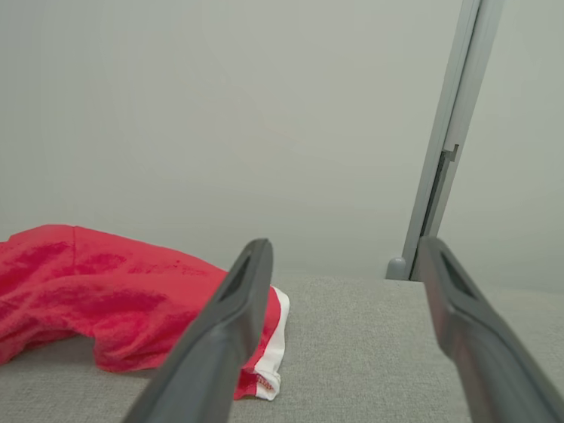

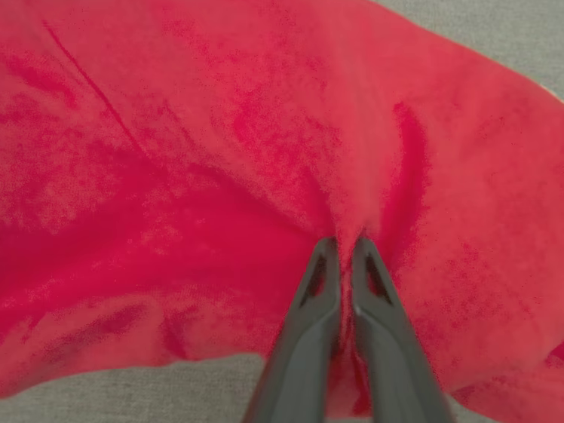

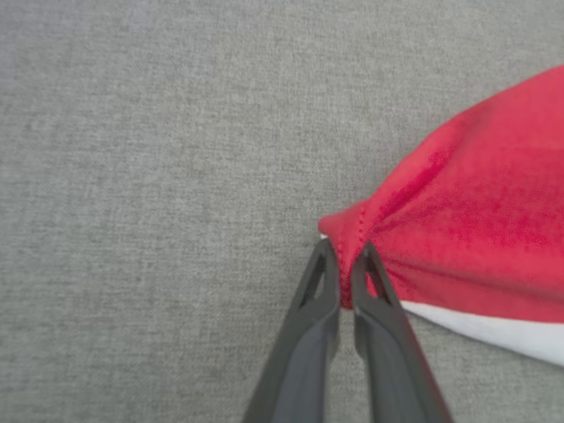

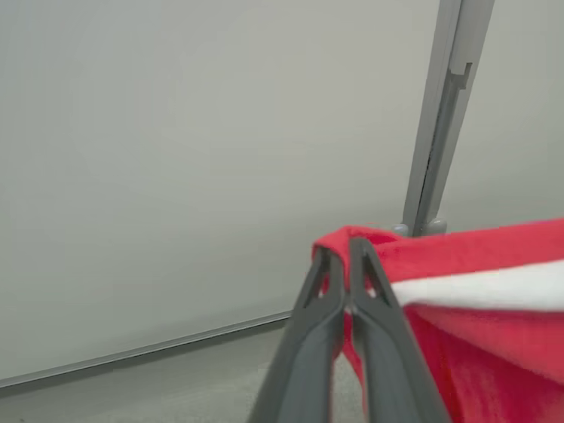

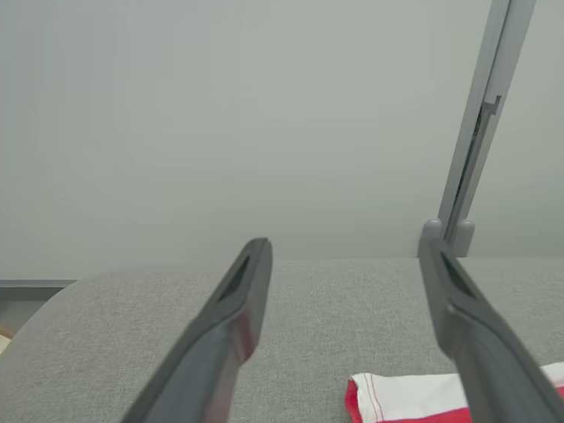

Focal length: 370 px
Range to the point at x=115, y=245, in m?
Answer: 0.833 m.
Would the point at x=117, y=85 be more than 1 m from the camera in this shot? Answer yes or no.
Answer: No.
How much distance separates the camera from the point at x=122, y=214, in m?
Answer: 0.791 m.
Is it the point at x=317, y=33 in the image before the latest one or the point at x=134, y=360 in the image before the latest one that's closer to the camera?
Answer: The point at x=317, y=33 in the image before the latest one.
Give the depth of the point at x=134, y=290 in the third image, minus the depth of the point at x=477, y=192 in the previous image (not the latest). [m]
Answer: -0.463 m.
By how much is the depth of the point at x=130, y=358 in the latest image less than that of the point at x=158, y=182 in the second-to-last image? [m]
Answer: 0.127 m.
